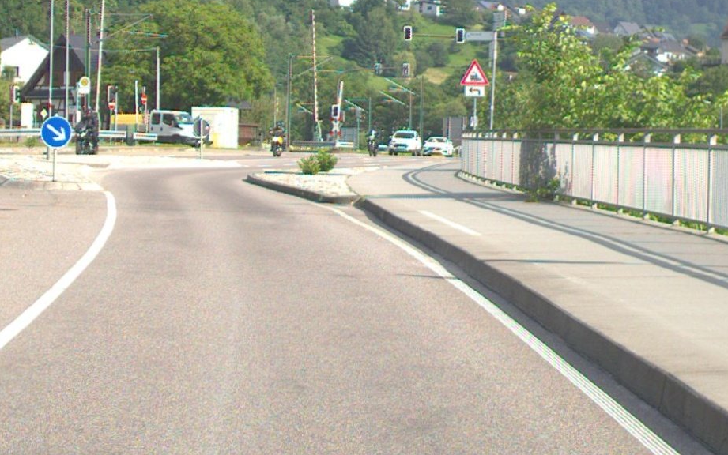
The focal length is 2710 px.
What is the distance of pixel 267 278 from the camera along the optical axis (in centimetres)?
2443

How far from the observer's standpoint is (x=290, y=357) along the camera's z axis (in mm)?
16596

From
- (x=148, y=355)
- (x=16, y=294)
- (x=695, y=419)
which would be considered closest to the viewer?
(x=695, y=419)

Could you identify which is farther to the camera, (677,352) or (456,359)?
(456,359)

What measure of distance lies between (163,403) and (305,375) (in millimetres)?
1659

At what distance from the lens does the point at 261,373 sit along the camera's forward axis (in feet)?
51.3

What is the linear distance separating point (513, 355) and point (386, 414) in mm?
3653

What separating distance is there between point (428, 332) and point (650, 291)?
2.12m

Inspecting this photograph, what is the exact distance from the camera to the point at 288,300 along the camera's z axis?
21.5 meters

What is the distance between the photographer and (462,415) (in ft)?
45.0

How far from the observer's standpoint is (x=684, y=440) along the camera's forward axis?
12787 mm

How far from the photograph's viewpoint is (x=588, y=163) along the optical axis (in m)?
44.1

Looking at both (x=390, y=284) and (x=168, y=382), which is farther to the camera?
(x=390, y=284)

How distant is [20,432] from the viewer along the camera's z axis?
41.5ft

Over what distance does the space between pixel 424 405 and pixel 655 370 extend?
1741 millimetres

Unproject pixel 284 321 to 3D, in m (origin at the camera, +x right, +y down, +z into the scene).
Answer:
(-0.57, 0.67, 19.39)

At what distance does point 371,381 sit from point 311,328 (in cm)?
360

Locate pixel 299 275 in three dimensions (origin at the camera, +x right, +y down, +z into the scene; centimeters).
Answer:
(-59, 44, 2491)

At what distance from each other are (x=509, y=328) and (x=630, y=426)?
20.0 ft

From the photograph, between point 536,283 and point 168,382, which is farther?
point 536,283

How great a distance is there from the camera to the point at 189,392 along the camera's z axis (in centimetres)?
1452

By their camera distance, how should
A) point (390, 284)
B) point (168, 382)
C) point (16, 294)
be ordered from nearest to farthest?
point (168, 382), point (16, 294), point (390, 284)

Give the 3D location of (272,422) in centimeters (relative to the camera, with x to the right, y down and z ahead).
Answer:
(-45, 94, 1319)
